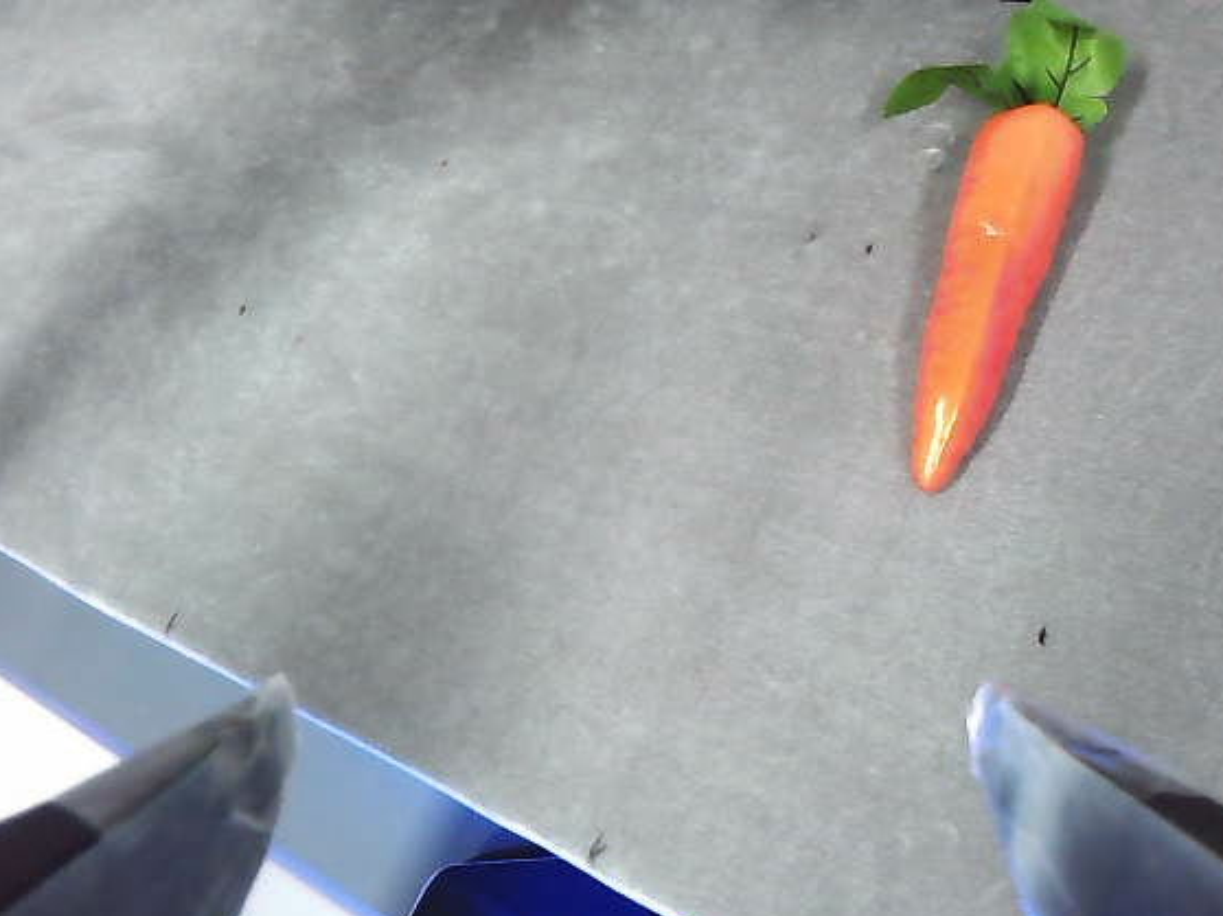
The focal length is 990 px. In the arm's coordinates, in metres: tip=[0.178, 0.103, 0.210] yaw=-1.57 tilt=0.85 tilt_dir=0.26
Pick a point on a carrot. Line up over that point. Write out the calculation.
Carrot: pixel (1055, 77)
Where the gripper would land: (814, 877)
Error right in the image ≈ 0.107 m
Error up in the image ≈ 0.263 m
Image right, in the arm's axes = (cos(yaw), sin(yaw)) = (cos(-1.57), sin(-1.57)) = (0.001, -1.000)
Image up, in the arm's axes = (-sin(yaw), cos(yaw)) = (1.000, 0.001)
Move = error right * image right + error up * image up = 0.107 * (0.001, -1.000) + 0.263 * (1.000, 0.001) = (0.263, -0.107) m
New position = tip + move = (0.178, 0.103) + (0.263, -0.107) = (0.441, -0.004) m
Length of the move = sqrt(0.263^2 + (-0.107)^2) = 0.284 m
Lined up already (within 0.02 m)? 0.284 >= 0.02, so no
